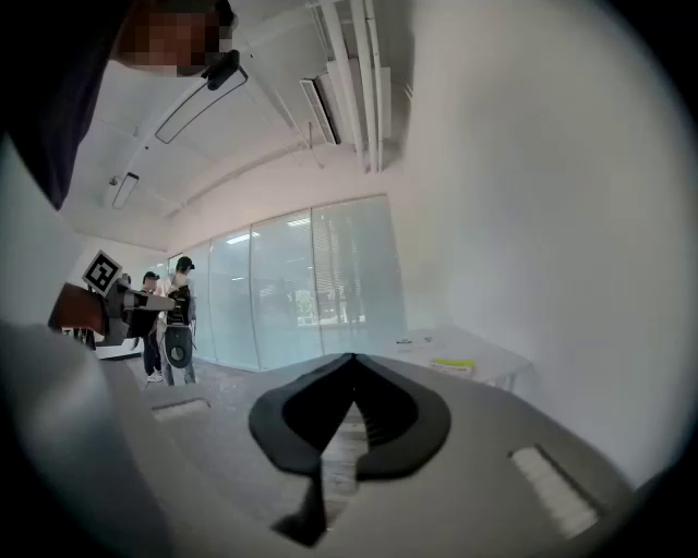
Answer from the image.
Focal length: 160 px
The extra depth of the spot at <254, 230> over the spot at <495, 208> is 1690 mm.
From the spot at <446, 340> to the spot at <495, 208> it is 719 mm.
Between the spot at <480, 215> and the spot at <319, 150>, the one that lies farther from the camera is the spot at <319, 150>.
The picture puts the spot at <283, 262> at a depth of 2086 mm.
The range from the camera to the spot at <446, 340> is 840 mm.
As the crow flies, the spot at <254, 230> to the spot at <319, 150> is 1534 mm.
